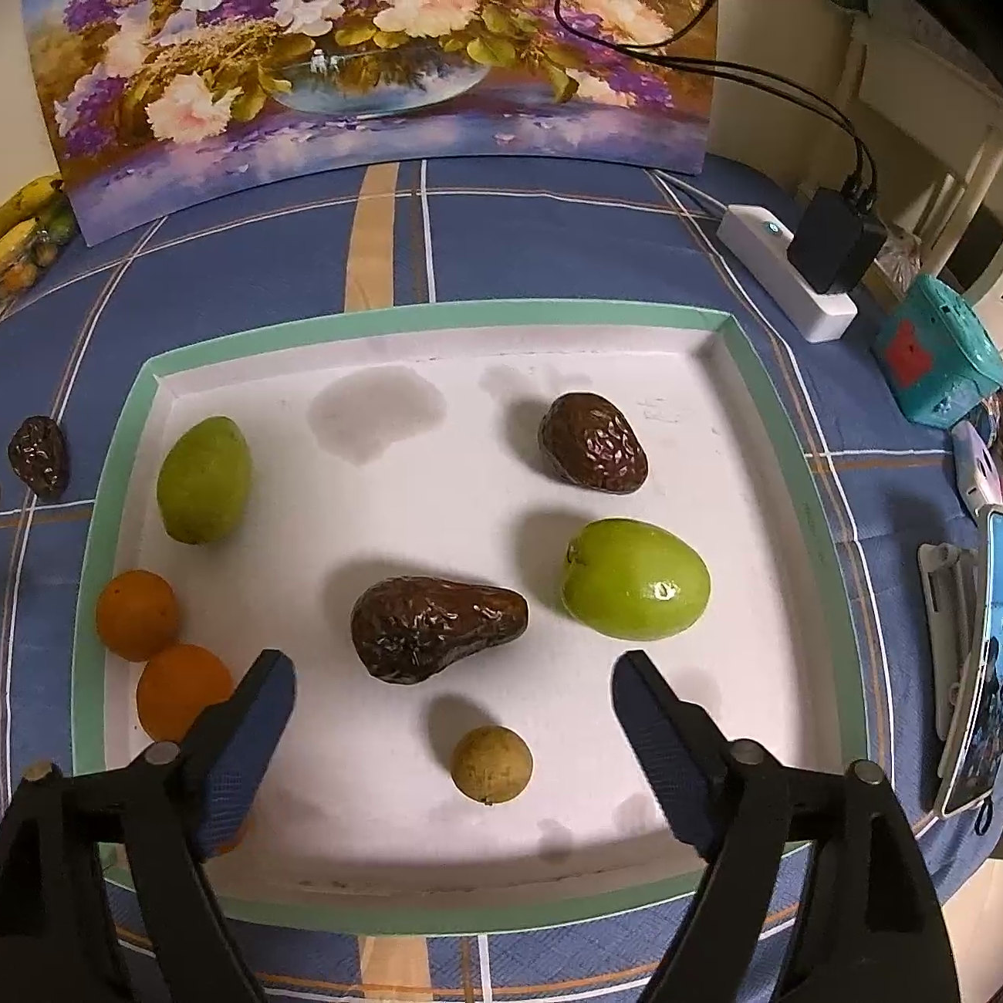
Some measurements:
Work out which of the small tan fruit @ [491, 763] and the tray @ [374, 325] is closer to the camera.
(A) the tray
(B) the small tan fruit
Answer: B
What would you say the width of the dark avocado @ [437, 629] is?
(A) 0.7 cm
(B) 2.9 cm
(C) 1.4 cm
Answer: B
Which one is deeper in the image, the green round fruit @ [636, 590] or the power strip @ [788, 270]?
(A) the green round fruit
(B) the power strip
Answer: B
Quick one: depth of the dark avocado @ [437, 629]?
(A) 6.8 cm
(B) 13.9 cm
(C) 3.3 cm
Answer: B
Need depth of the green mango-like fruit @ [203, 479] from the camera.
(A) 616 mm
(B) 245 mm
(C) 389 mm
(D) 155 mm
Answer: D
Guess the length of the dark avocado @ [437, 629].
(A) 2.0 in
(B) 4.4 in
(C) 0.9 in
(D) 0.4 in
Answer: A
